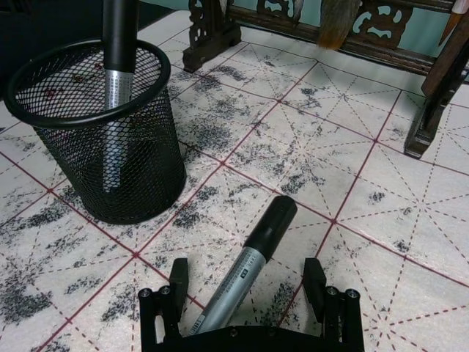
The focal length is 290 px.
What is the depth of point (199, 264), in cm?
18.8
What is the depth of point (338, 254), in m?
0.190
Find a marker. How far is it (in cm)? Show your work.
Position in the image: (262, 241)
Endpoints: (235, 262), (256, 276)
Apparent size = sqrt((256 - 235)^2 + (276 - 262)^2) = 25 px
Real size: about 1.5 cm
Depth = focal length * real size / apparent size = 290 * 1.5 / 25 = 17.4 cm
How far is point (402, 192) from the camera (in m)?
0.221
